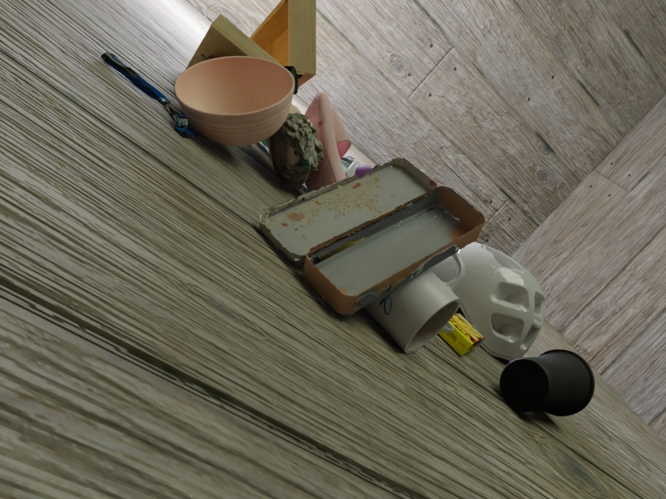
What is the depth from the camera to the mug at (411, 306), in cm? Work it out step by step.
Edges: (385, 332), (448, 285)
Physical span parallel to the image plane ~ 8.7 cm
Span in the image = sqrt((448 - 385)**2 + (332 - 285)**2) = 79 px
Focal length ~ 680 px
Distance = focal length * physical span / span in the image = 680 * 8.7 / 79 = 74.9 cm
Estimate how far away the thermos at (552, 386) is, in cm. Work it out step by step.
Edges: (499, 382), (594, 382)
Physical span parallel to the image plane ~ 14.2 cm
Span in the image = 594 - 499 = 95 px
Distance = focal length * physical span / span in the image = 680 * 14.2 / 95 = 101.6 cm
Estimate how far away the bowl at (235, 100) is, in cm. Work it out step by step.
Edges: (174, 93), (293, 93)
Physical span parallel to the image plane ~ 15.4 cm
Span in the image = 293 - 174 = 119 px
Distance = focal length * physical span / span in the image = 680 * 15.4 / 119 = 88.0 cm
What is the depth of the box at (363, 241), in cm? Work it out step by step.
Edges: (305, 281), (453, 189)
Physical span parallel to the image plane ~ 18.8 cm
Span in the image = sqrt((453 - 305)**2 + (281 - 189)**2) = 174 px
Distance = focal length * physical span / span in the image = 680 * 18.8 / 174 = 73.5 cm
